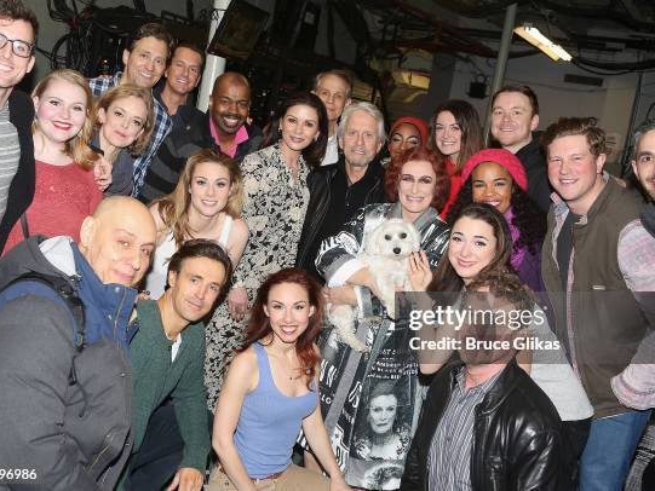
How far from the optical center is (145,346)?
3018 millimetres

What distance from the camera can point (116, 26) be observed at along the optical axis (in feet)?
26.7

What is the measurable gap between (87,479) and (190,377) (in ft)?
3.78

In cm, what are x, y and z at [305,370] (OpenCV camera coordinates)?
(-11, 62, 350)

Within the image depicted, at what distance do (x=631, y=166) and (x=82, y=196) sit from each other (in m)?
2.64

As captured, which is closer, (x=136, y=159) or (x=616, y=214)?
(x=616, y=214)

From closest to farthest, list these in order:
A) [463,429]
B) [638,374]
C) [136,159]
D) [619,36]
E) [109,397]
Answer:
1. [109,397]
2. [463,429]
3. [638,374]
4. [136,159]
5. [619,36]

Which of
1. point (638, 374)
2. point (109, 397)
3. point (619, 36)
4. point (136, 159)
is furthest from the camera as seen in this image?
point (619, 36)

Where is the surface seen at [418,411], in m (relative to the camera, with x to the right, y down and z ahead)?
(0.45, 0.83, 3.56)

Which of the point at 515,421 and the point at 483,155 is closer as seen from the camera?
the point at 515,421

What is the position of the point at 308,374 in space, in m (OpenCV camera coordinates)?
(-0.10, 0.64, 3.51)

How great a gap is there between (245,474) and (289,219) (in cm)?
161

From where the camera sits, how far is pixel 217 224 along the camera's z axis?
401cm

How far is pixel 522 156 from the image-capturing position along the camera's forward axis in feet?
14.5

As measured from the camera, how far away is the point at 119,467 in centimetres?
248

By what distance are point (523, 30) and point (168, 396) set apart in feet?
32.8

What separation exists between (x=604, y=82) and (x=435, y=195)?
13.5 m

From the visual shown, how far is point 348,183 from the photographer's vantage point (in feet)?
14.6

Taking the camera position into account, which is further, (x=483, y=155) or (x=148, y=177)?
(x=148, y=177)

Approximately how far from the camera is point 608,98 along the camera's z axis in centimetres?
1555

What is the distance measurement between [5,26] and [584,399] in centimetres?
295

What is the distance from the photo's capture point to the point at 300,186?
443cm

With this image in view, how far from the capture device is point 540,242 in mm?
3616
